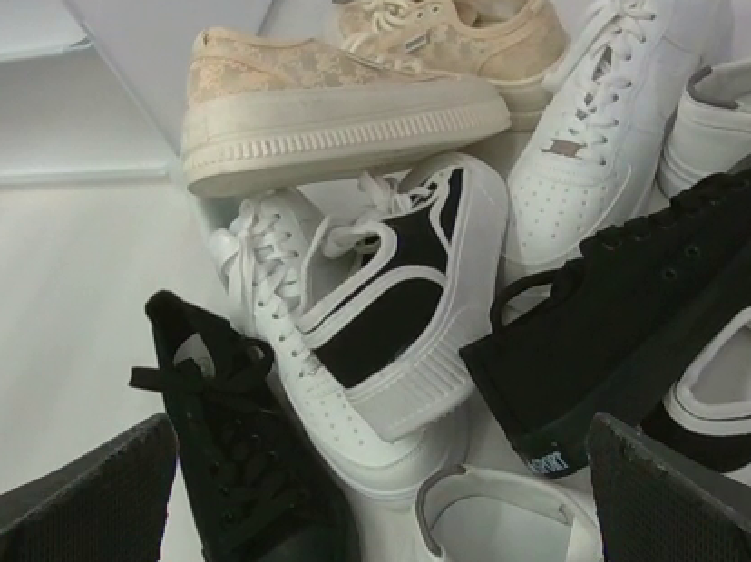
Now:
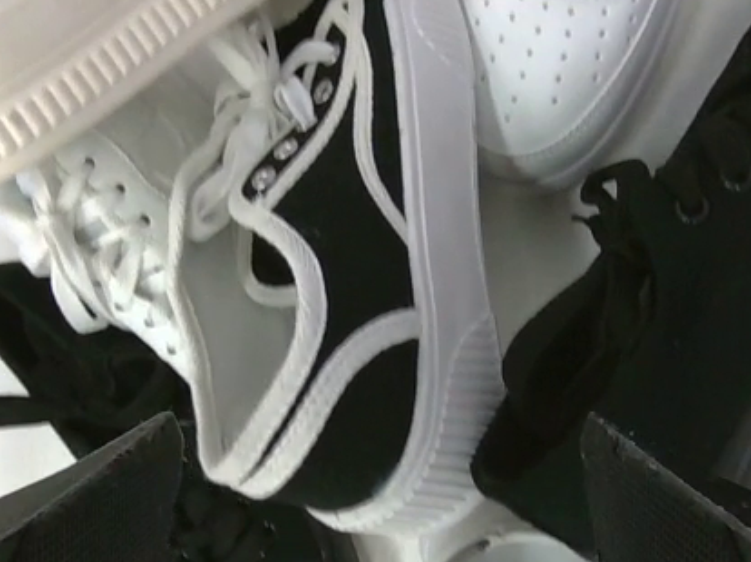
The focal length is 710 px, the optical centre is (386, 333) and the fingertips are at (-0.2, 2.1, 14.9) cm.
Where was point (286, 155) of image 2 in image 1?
[390, 214]
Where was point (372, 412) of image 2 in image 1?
[407, 307]
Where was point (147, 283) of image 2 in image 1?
[283, 289]
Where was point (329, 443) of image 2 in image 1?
[377, 311]
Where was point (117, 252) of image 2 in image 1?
[273, 266]
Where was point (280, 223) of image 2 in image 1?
[381, 225]
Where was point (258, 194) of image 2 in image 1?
[372, 219]
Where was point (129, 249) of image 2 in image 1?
[281, 266]
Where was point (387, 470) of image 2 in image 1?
[407, 343]
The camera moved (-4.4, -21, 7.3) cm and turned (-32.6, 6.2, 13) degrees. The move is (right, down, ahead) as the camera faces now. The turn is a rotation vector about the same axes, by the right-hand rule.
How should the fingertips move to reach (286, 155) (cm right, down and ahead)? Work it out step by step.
In image 1: (390, 214)
Lens distortion: small
With the camera's turn undone = (390, 214) rotated by (32.6, -6.2, -13) degrees = (206, -294)
Parallax in y = -294 - 155 = -449 px
Pixels from centre = -294 - 333 = -627 px
Depth = (focal length × move down - pixels from centre × move ahead) / parallax = (710 × (-21) - (-627) × 7.3) / (-449) = (-14910 - (-4577.1)) / (-449) = -10332.9 / (-449) = 23.0 cm
Right of the camera = (x - centre x) × depth / focal length = (286 - 386) × 23.0 / 710 = -3.2 cm
Down from the camera = (y - centre y) × depth / focal length = (155 - 333) × 23.0 / 710 = -5.8 cm
Offset = (right, down, depth) - fingertips = (-3.2, -5.8, 23.0) - (-0.2, 2.1, 14.9) = (-3.0, -7.9, 8.1) cm
Is that point where the fingertips would close? no
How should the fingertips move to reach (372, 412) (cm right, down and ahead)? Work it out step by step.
In image 1: (407, 307)
Lens distortion: small
With the camera's turn undone = (407, 307) rotated by (32.6, -6.2, -13) degrees = (263, -151)
Parallax in y = -151 - 412 = -563 px
Pixels from centre = -151 - 333 = -484 px
Depth = (focal length × move down - pixels from centre × move ahead) / parallax = (710 × (-21) - (-484) × 7.3) / (-563) = (-14910 - (-3533.2)) / (-563) = -11376.8 / (-563) = 20.2 cm
Right of the camera = (x - centre x) × depth / focal length = (372 - 386) × 20.2 / 710 = -0.4 cm
Down from the camera = (y - centre y) × depth / focal length = (412 - 333) × 20.2 / 710 = 2.2 cm
Offset = (right, down, depth) - fingertips = (-0.4, 2.2, 20.2) - (-0.2, 2.1, 14.9) = (-0.2, 0.1, 5.3) cm
Is that point where the fingertips would close? no
